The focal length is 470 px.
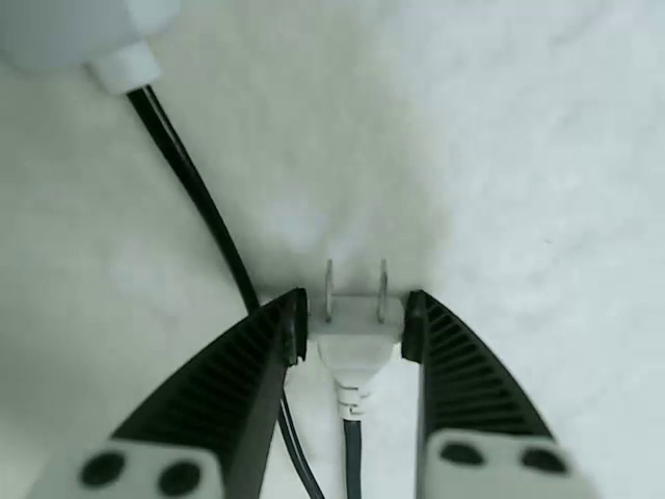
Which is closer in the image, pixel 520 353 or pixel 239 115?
pixel 239 115

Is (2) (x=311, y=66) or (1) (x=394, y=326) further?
(1) (x=394, y=326)

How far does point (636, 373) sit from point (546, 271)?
4.6 centimetres

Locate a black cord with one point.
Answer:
[198, 199]

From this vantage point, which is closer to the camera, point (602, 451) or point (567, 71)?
point (567, 71)

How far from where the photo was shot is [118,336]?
0.13 meters

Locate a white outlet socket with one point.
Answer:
[62,31]

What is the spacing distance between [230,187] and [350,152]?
2.9 cm

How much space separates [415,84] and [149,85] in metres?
0.05

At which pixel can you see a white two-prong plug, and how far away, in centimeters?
(353, 323), 12.0 centimeters

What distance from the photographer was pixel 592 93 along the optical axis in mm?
95

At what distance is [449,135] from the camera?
0.328 ft

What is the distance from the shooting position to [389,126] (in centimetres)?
9.9

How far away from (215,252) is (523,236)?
0.07 m

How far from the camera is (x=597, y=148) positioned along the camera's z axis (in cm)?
10.0

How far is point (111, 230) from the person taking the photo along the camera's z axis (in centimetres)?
11.3

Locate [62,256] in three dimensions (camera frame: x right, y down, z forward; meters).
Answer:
(-0.070, 0.002, 0.117)

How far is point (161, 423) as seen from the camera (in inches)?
3.32

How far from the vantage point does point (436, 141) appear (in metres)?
0.10

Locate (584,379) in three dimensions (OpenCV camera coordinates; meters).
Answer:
(0.068, 0.037, 0.133)
